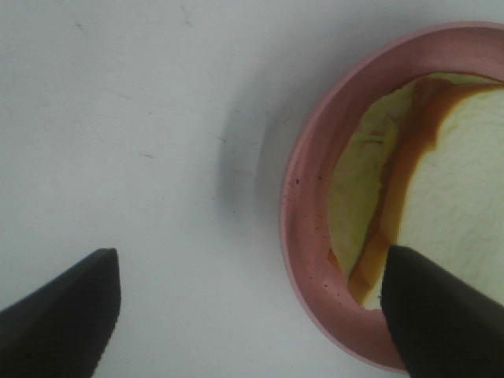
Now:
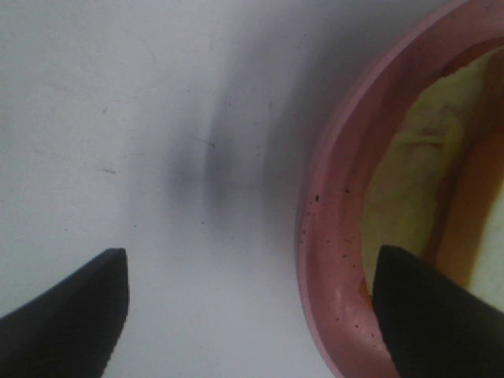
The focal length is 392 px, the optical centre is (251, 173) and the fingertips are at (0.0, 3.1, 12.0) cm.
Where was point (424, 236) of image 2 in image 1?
[372, 207]
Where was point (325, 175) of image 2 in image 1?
[304, 164]
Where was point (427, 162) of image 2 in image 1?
[373, 154]
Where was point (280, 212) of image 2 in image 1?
[270, 194]
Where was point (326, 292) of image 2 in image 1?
[302, 256]
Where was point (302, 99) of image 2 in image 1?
[289, 109]
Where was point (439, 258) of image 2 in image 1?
[380, 220]
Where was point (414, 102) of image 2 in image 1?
[365, 112]
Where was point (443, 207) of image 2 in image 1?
[384, 185]
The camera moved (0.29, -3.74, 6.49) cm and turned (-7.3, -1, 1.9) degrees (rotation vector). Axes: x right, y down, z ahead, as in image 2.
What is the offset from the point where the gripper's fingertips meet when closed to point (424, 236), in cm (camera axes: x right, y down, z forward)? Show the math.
In image 1: (372, 207)
Lens distortion: small
Corrected for the turn = (372, 207) rotated by (7.3, 1, -1.9) degrees = (379, 153)
Shift in y = 153 - 236 = -83 px
Pixels from centre = 153 - 173 = -20 px
Depth = (focal length * move down - pixels from centre * move ahead) / shift = (392 * (-3.74) - (-20) * 6.49) / (-83) = (-1466.08 - (-129.8)) / (-83) = -1336.28 / (-83) = 16.1 cm
Right of the camera = (x - centre x) * depth / focal length = (424 - 251) * 16.1 / 392 = 7.1 cm
Down from the camera = (y - centre y) * depth / focal length = (236 - 173) * 16.1 / 392 = 2.6 cm
From the fingertips = (right, down, depth) - fingertips = (7.1, 2.6, 16.1) - (0.0, 3.1, 12.0) = (7.1, -0.5, 4.1) cm
If I closed now, would that point be between the fingertips? no
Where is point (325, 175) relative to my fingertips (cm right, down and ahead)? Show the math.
In image 1: (304, 164)
Lens distortion: small
Corrected for the turn = (304, 164) rotated by (7.3, 1, -1.9) degrees = (310, 112)
Shift in y = 112 - 175 = -63 px
Pixels from centre = 112 - 173 = -61 px
Depth = (focal length * move down - pixels from centre * move ahead) / shift = (392 * (-3.74) - (-61) * 6.49) / (-63) = (-1466.08 - (-395.89)) / (-63) = -1070.19 / (-63) = 17.0 cm
Right of the camera = (x - centre x) * depth / focal length = (325 - 251) * 17.0 / 392 = 3.2 cm
Down from the camera = (y - centre y) * depth / focal length = (175 - 173) * 17.0 / 392 = 0.1 cm
From the fingertips = (right, down, depth) - fingertips = (3.2, 0.1, 17.0) - (0.0, 3.1, 12.0) = (3.2, -3.0, 5.0) cm
If I closed now, would that point be between the fingertips? no
